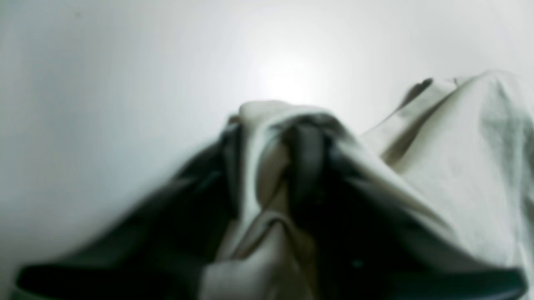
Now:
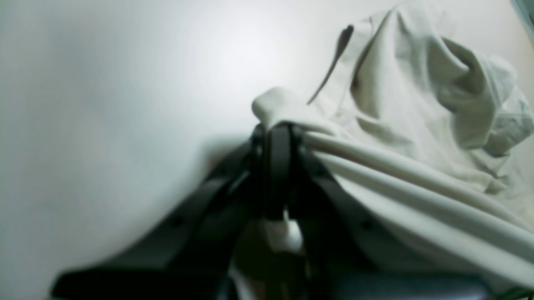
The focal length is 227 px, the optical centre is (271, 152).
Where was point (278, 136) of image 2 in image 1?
moved
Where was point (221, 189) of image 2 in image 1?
on the gripper
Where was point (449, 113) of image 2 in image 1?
out of view
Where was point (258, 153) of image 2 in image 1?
on the gripper
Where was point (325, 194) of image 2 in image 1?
on the gripper
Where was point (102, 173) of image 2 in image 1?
out of view
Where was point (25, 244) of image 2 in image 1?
out of view
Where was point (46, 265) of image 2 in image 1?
out of view
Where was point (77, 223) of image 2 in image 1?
out of view
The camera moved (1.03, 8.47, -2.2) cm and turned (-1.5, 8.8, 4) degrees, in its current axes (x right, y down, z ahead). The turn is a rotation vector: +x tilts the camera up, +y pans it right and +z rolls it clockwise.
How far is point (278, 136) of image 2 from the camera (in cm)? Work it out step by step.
Same point in image 1: it moved, so can't triangulate
Depth ≈ 10.7 cm
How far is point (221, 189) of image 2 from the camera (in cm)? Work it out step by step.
Same point in image 1: it moves with the camera, so can't triangulate
Depth ≈ 7.8 cm
